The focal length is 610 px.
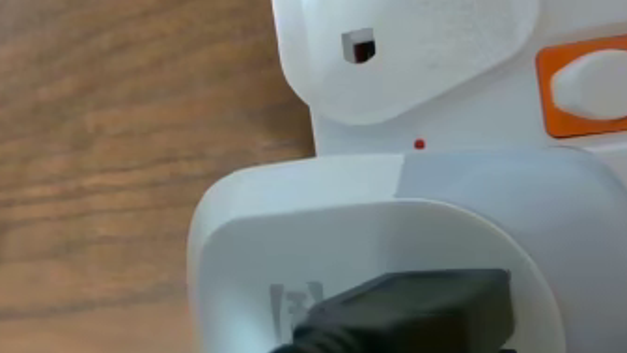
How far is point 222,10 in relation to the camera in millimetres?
157

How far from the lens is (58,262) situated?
0.18 m

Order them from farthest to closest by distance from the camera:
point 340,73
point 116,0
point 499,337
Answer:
point 116,0 → point 340,73 → point 499,337

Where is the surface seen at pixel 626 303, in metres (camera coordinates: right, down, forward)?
(0.037, 0.015, 0.073)

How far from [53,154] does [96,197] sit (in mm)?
21

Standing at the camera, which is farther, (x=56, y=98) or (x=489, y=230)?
(x=56, y=98)

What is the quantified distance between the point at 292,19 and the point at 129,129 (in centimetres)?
7.5

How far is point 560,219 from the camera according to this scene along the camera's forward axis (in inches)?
2.99

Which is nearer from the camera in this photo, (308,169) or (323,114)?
(308,169)

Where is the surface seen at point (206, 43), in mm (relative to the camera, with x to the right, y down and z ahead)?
(-29, -35, 160)

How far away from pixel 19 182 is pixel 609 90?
0.550 ft

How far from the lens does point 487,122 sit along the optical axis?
107mm

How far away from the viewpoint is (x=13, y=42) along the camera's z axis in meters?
0.19

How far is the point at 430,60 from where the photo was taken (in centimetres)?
10.9

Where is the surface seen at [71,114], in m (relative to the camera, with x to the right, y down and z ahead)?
(-0.073, -0.019, 0.179)

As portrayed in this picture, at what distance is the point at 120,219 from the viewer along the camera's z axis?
174mm

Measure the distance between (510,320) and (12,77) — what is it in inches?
6.80

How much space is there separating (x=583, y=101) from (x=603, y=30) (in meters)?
0.01

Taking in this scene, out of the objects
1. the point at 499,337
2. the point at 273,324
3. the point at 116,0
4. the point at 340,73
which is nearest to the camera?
the point at 499,337

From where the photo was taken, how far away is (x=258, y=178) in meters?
0.09

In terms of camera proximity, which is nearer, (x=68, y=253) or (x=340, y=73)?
(x=340, y=73)

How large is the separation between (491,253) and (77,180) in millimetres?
140

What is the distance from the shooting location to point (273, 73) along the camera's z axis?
0.15m
